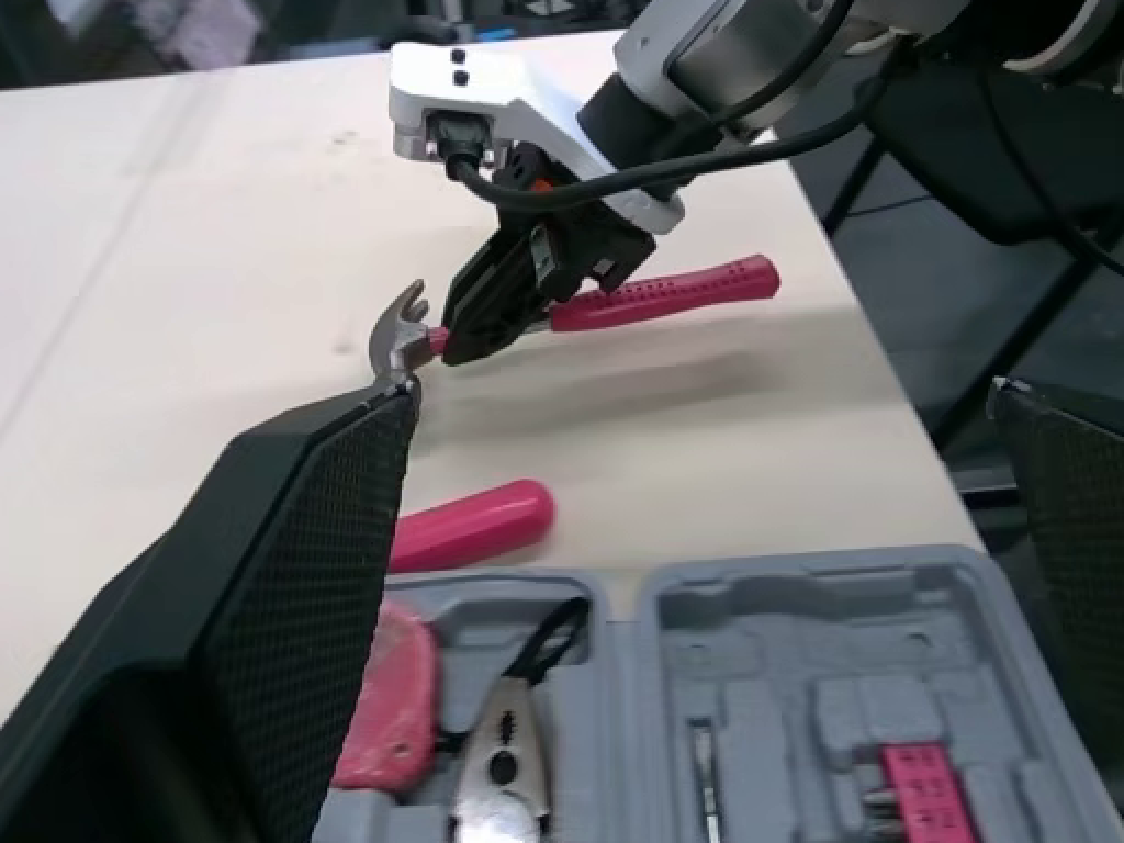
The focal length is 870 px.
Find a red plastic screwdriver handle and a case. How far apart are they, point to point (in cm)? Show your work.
Red plastic screwdriver handle: at (751, 277), depth ≈ 38.7 cm
Case: at (819, 659), depth ≈ 26.4 cm
Gap in the image plane ≈ 12.4 cm
Depth gap = 38.7 − 26.4 = 12.3 cm
Total distance = √(gap in the image plane² + depth gap²) = √(12.4² + 12.3²) = 17.5 cm
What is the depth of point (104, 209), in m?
0.522
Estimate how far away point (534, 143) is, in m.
0.306
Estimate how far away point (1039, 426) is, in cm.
9.3
